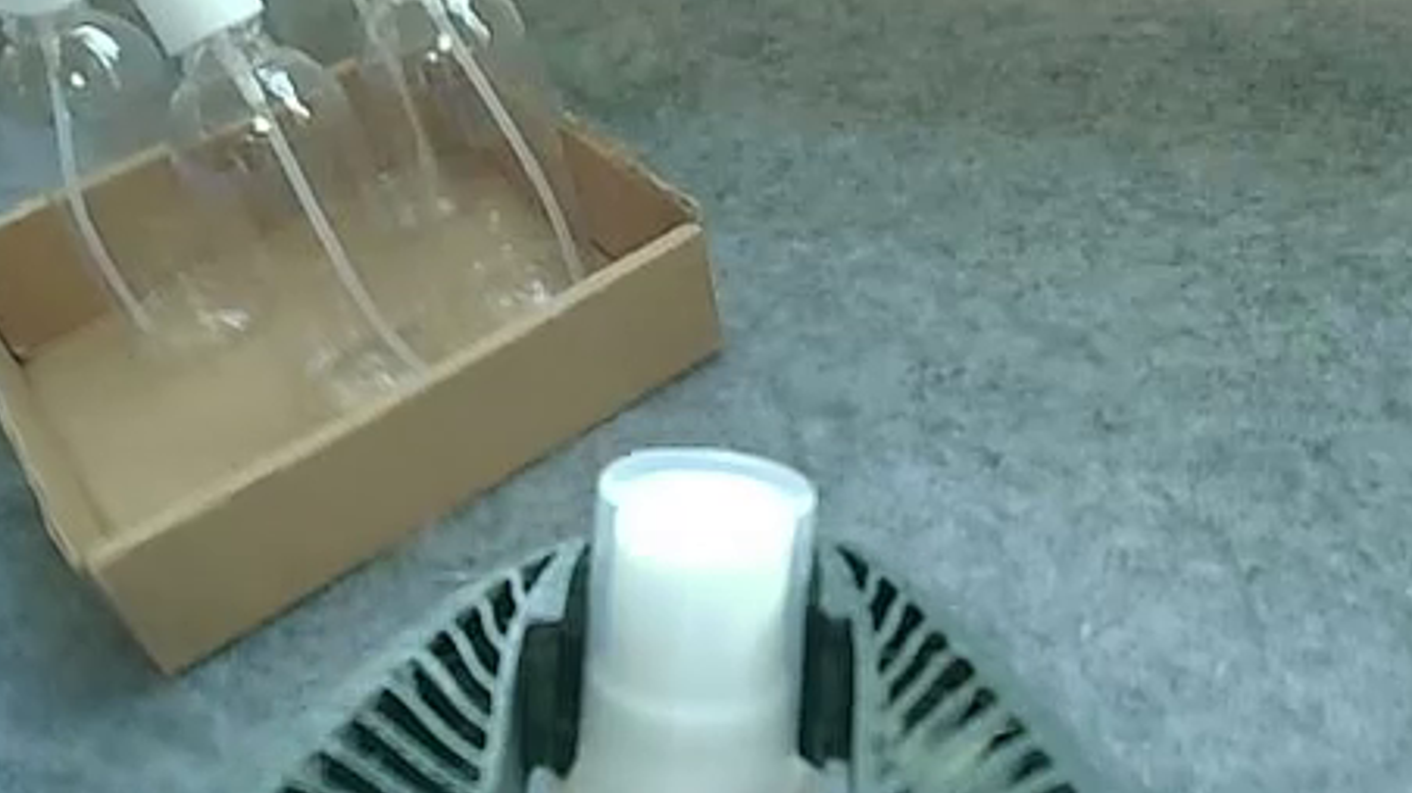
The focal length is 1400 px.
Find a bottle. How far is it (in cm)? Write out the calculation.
Location: (270, 142)
Opposite edges: (175, 164), (324, 71)
Span in the image = sqrt((324 - 175)^2 + (164 - 71)^2) = 176 px
Real span ≈ 3.9 cm
Depth = focal length * real span / span in the image = 1400 * 3.9 / 176 = 31.0 cm
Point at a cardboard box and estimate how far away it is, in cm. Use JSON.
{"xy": [173, 526], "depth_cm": 28.3}
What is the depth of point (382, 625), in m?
0.308
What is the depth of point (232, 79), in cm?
30.6
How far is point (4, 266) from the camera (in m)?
0.384
